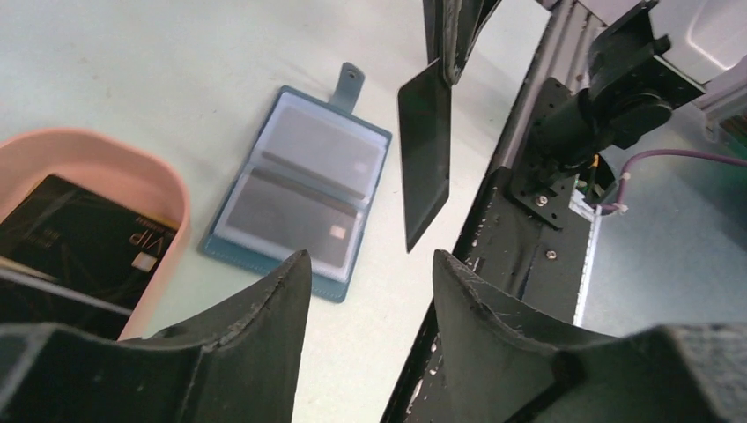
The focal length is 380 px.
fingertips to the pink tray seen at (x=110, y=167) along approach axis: 3.6 in
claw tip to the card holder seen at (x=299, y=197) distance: 5.8 in
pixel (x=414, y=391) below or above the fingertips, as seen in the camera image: below
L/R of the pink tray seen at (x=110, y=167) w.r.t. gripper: left
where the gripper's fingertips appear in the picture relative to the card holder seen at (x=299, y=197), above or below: below
